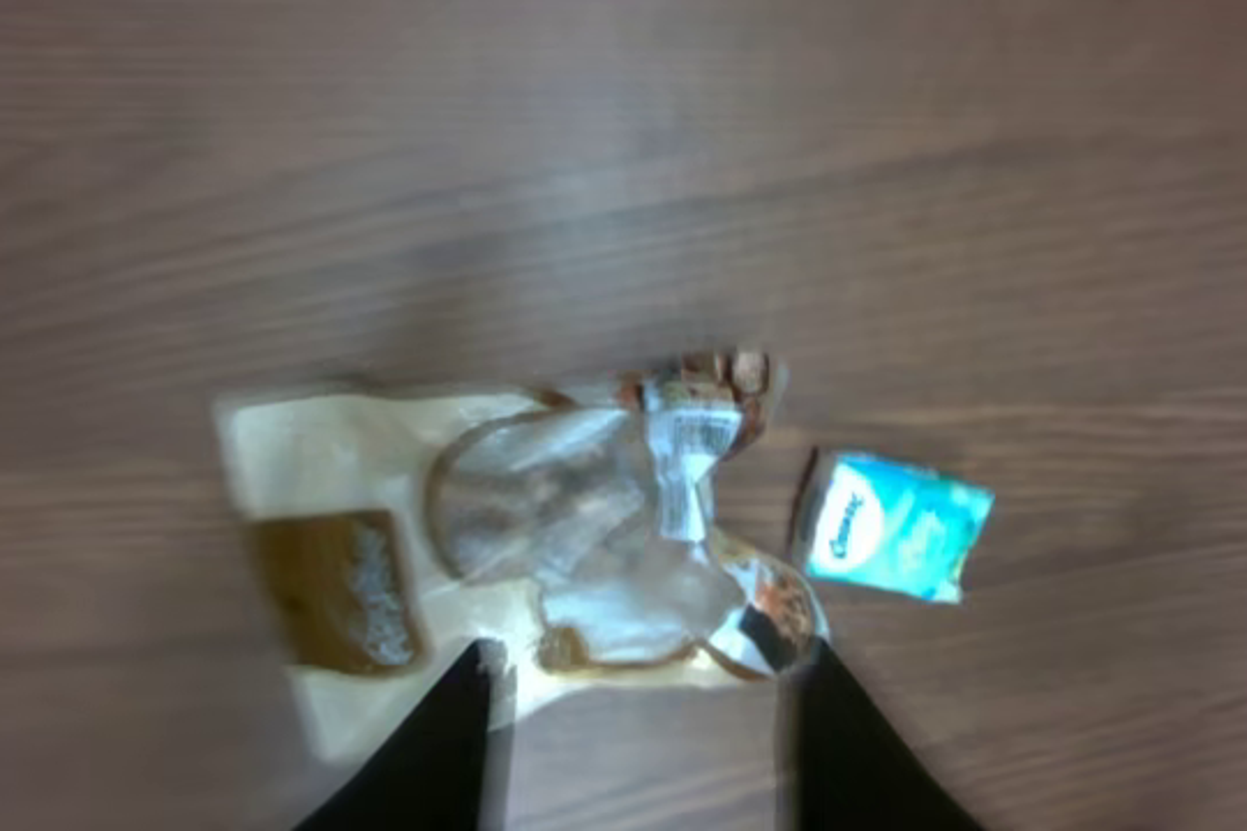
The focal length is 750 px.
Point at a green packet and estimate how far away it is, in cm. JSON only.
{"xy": [892, 518], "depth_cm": 31.2}
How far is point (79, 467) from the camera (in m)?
0.286
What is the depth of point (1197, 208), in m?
0.345
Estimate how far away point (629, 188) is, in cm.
30.3
